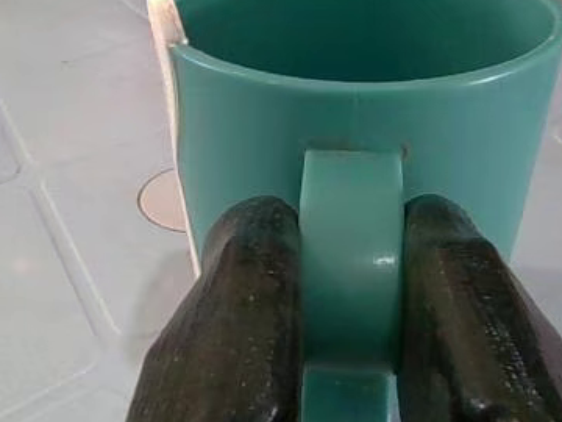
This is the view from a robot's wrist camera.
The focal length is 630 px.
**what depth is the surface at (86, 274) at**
20.5 cm

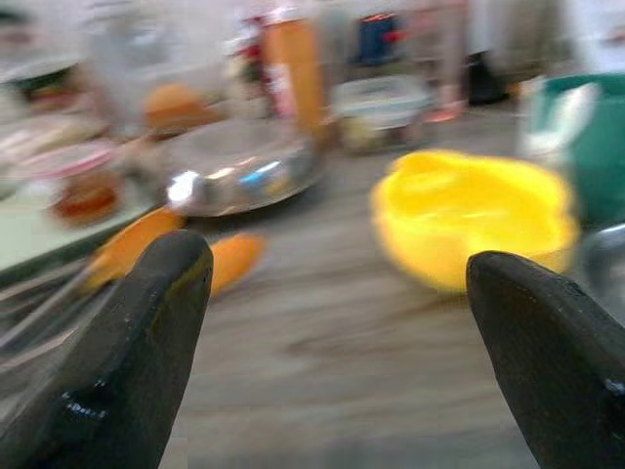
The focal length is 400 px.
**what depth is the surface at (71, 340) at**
6.1 cm

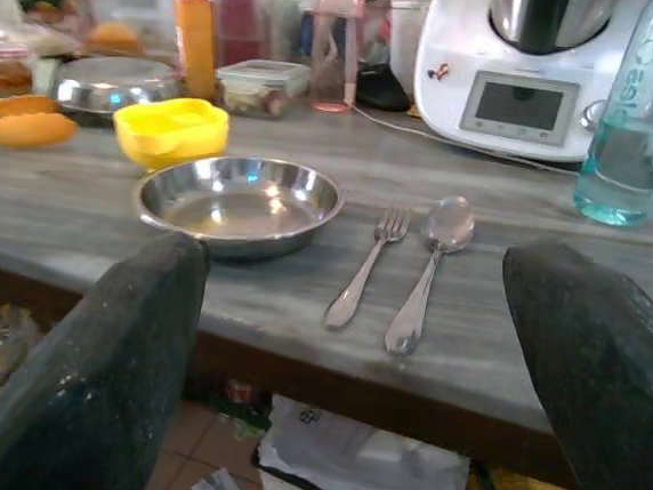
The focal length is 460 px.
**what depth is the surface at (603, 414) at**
6.8 cm

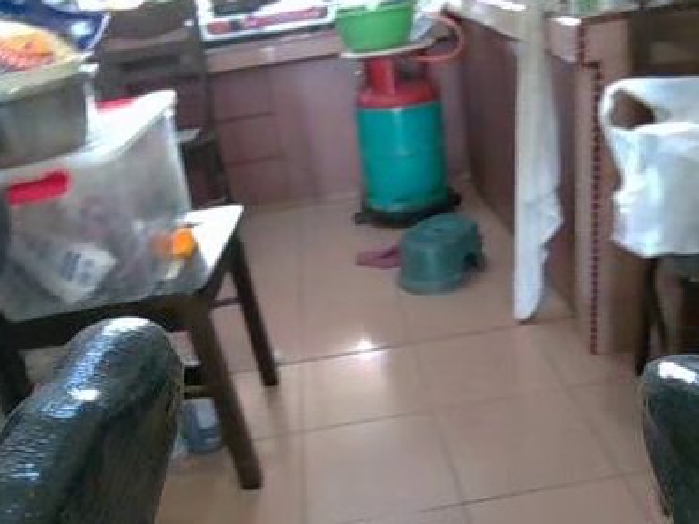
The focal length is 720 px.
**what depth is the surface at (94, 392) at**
7.8 cm

